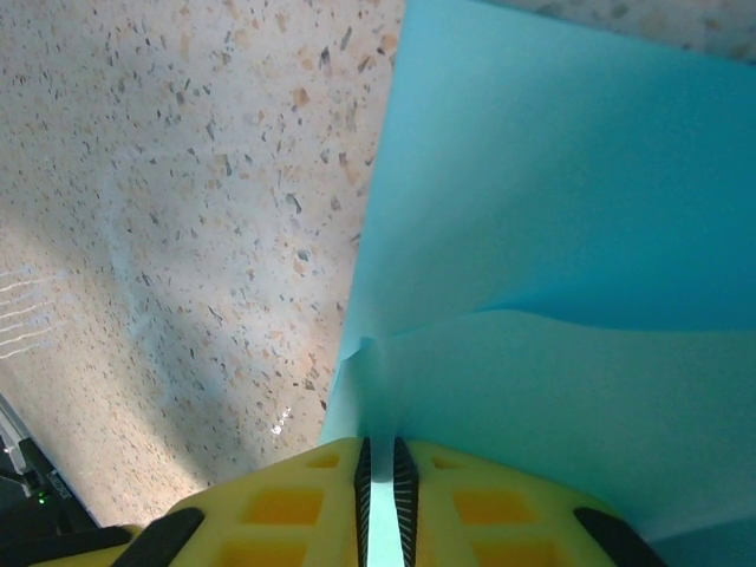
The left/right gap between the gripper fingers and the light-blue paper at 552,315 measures 2.1 cm right.
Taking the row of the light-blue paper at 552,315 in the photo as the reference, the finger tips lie below it.
